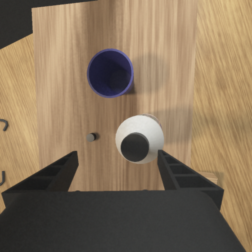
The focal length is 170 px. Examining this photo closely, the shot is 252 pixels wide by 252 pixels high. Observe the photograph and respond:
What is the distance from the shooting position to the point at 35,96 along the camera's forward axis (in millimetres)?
364

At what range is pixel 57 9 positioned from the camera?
335 millimetres

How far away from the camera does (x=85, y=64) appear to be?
13.22 inches

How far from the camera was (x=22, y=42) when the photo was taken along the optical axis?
0.358 m

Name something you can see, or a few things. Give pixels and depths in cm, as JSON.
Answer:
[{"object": "cup", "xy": [110, 73], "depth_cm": 31.8}, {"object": "cap", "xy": [91, 137], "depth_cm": 33.5}, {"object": "bottle", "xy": [138, 141], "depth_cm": 17.8}]

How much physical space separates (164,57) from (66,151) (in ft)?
0.888

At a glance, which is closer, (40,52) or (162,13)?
(162,13)

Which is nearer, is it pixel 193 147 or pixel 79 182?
pixel 193 147

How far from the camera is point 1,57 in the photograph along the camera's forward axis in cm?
37.0

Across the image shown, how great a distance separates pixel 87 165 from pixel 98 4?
0.315m

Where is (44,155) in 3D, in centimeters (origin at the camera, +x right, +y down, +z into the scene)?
(-18.0, 6.4, 37.3)

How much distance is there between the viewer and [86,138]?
0.337 m

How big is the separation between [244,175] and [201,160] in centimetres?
7.6

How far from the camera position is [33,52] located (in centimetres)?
35.5

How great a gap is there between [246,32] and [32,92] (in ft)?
1.370

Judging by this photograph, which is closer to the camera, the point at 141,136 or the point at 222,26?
the point at 141,136

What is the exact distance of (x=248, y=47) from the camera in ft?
0.929

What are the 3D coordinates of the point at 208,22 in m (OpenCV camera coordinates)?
(0.141, -0.177, 0.290)
